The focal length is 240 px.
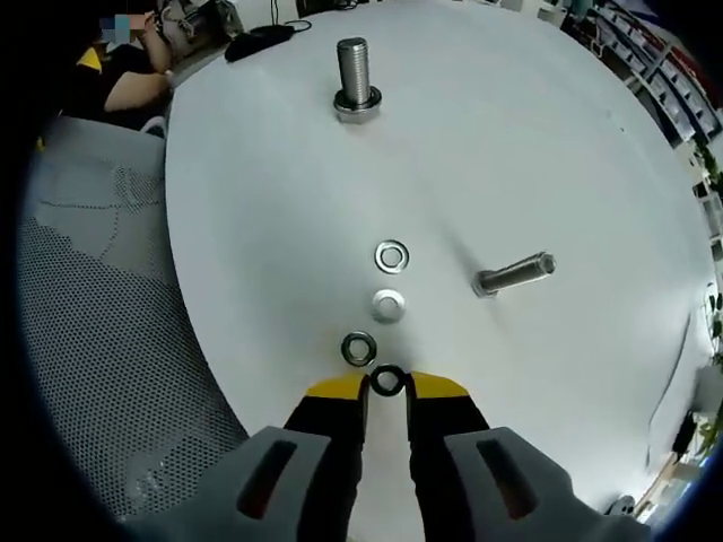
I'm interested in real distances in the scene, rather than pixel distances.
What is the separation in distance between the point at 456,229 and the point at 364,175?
0.231ft

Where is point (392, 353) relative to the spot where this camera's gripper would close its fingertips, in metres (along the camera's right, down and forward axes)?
(-0.001, -0.008, 0.002)

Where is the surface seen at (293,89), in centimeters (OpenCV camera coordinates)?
(-8.0, -17.8, 17.6)

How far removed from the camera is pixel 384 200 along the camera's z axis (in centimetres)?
14.8

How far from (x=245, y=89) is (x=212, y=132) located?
6.9cm

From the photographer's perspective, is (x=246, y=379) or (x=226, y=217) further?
(x=226, y=217)

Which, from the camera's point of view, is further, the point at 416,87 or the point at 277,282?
the point at 416,87

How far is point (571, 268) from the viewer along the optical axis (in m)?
0.137

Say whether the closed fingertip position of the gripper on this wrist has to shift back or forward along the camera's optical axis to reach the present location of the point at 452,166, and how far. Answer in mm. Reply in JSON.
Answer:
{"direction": "forward", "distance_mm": 25}

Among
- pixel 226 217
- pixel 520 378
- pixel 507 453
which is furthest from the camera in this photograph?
pixel 226 217

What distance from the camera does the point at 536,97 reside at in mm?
176

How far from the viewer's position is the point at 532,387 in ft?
0.399

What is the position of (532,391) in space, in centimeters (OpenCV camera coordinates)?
(10.8, 8.3, 12.1)

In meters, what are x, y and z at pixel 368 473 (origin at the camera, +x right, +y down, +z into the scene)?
(-0.004, 0.133, 0.114)

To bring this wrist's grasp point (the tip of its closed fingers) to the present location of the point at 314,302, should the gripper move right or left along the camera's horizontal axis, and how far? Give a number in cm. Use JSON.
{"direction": "left", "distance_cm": 4.6}

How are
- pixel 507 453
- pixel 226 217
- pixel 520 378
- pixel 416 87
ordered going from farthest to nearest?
pixel 416 87 → pixel 226 217 → pixel 520 378 → pixel 507 453

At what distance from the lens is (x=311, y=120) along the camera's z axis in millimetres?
164

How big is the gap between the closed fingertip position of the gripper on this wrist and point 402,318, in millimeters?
28

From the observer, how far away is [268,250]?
0.143m

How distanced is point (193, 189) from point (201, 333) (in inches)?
4.86

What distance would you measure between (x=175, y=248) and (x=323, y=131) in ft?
0.505

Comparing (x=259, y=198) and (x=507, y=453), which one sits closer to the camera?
(x=507, y=453)

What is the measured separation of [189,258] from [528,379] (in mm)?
259

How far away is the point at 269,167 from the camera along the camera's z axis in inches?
6.13

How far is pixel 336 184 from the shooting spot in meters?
0.151

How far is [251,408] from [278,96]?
267 millimetres

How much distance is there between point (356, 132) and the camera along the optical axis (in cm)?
16.0
